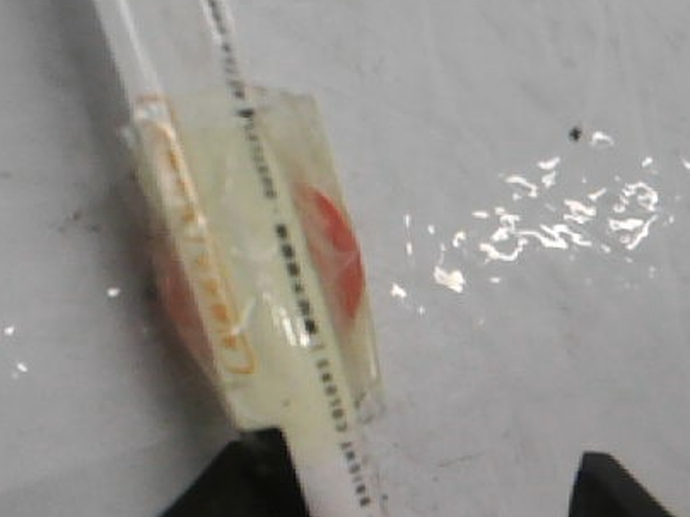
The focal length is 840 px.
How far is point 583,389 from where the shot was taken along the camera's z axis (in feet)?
0.487

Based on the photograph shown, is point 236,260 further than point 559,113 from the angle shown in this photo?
No

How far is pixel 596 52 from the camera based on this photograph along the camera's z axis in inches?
6.00

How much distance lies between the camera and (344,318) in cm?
11.3

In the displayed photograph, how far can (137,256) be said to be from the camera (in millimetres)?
118

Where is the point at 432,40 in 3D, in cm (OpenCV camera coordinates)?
(1.4, -3.6, 13.8)

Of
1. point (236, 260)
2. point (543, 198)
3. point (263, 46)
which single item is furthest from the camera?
point (543, 198)

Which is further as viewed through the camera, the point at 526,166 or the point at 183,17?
the point at 526,166

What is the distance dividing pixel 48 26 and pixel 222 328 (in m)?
0.046

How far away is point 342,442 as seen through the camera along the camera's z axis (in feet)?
0.350

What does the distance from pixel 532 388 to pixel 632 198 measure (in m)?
0.042

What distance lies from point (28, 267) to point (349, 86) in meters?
0.053

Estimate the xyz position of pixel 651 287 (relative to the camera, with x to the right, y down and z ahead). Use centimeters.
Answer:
(5.8, 0.6, 15.6)

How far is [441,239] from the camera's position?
13.7 centimetres

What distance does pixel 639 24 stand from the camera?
6.19 inches

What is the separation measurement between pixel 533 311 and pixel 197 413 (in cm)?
6.0

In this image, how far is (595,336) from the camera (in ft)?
0.492

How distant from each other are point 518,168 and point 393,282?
32 millimetres

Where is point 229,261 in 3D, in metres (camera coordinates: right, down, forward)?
(-0.014, 0.000, 0.102)

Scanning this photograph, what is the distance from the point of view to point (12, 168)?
112 mm

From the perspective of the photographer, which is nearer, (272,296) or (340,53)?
(272,296)

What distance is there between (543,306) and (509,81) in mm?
40

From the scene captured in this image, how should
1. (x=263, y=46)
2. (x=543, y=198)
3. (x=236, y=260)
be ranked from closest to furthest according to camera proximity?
1. (x=236, y=260)
2. (x=263, y=46)
3. (x=543, y=198)
